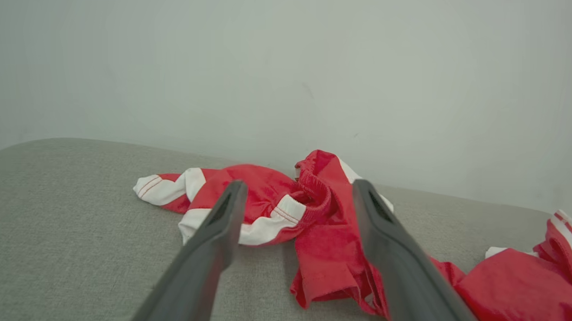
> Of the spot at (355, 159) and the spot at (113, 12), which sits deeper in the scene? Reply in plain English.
The more distant is the spot at (355, 159).
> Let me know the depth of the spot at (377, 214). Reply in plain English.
I'd estimate 8 cm.
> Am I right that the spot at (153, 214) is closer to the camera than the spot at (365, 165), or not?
Yep.
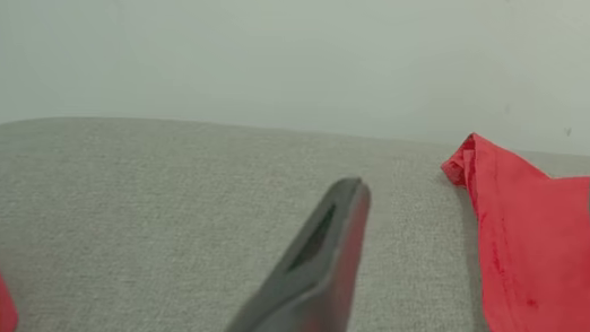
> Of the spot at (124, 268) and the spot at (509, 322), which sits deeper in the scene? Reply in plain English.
The more distant is the spot at (124, 268).
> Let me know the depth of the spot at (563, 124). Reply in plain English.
I'd estimate 65 cm.
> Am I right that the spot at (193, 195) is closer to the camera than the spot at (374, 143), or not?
Yep.
